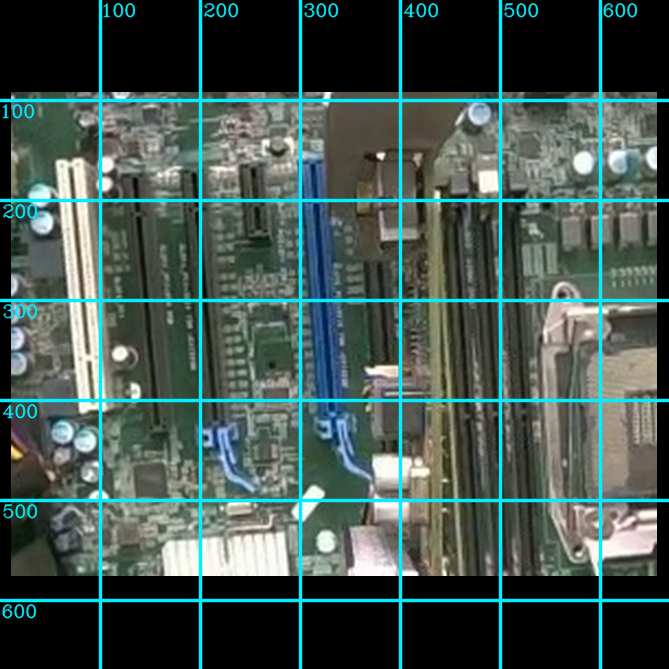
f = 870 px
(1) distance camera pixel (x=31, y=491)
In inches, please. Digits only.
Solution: 10.0
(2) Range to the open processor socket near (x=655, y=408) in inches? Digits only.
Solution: 12.3
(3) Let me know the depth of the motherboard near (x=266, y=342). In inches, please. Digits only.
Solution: 12.2
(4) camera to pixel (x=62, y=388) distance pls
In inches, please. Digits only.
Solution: 11.9
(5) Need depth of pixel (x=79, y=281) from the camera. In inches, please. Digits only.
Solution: 11.6
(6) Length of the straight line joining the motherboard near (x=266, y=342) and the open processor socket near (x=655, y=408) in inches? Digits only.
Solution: 5.7
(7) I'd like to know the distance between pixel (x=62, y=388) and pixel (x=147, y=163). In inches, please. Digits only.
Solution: 3.3
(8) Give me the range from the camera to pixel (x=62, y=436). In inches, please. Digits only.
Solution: 11.7
